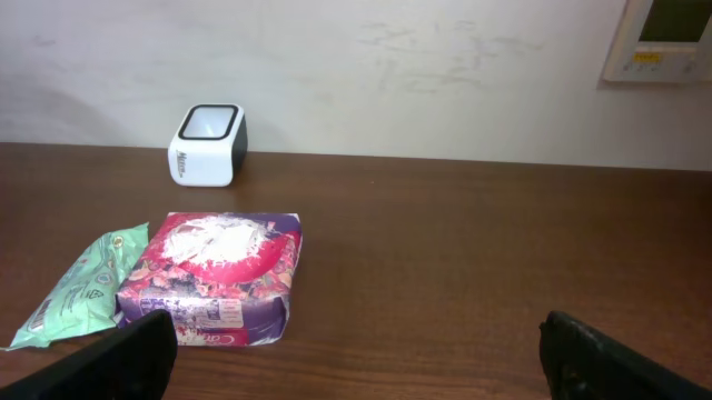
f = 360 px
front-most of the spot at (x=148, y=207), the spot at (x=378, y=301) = The spot at (x=378, y=301)
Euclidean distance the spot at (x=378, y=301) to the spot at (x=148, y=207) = 33.4 centimetres
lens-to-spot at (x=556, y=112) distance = 56.5 centimetres
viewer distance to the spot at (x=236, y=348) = 28.7 centimetres
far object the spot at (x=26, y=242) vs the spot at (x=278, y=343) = The spot at (x=26, y=242)
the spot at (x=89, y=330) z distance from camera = 27.4 centimetres
